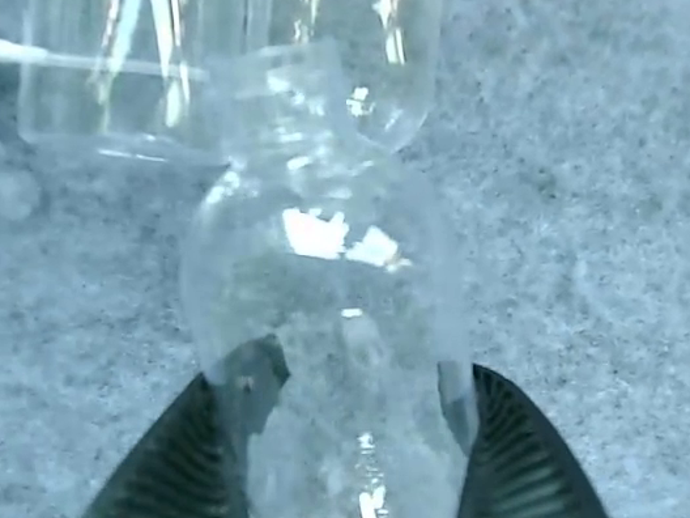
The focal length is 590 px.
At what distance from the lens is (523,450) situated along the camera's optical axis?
0.308 ft

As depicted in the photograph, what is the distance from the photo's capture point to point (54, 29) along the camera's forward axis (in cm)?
15.1

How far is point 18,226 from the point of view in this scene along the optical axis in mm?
159

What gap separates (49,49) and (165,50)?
28mm

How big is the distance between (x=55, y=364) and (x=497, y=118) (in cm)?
13.6

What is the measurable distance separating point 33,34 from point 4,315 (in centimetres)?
7.3

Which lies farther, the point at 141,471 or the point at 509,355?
the point at 509,355

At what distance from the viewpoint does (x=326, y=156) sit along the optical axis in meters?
0.143

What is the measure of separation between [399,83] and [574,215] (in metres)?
0.059

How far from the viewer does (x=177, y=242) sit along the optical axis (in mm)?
159

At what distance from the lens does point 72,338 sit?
0.164m

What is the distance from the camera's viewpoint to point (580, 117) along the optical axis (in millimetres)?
153

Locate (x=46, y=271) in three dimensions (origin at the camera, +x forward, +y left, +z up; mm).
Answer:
(161, 79, -3)

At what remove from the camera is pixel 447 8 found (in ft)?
0.489

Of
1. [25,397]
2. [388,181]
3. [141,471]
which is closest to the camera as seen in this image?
[141,471]

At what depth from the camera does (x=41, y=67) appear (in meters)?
0.153

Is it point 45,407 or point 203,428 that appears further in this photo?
point 45,407

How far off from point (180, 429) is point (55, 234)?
0.084 metres

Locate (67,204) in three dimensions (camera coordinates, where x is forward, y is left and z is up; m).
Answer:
(0.158, 0.072, 0.014)

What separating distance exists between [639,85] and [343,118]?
80mm

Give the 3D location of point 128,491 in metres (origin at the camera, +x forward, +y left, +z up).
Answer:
(0.087, 0.031, -0.033)

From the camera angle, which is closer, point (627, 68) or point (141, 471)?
point (141, 471)

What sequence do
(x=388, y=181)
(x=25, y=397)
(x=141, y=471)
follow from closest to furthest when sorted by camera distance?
(x=141, y=471) → (x=388, y=181) → (x=25, y=397)
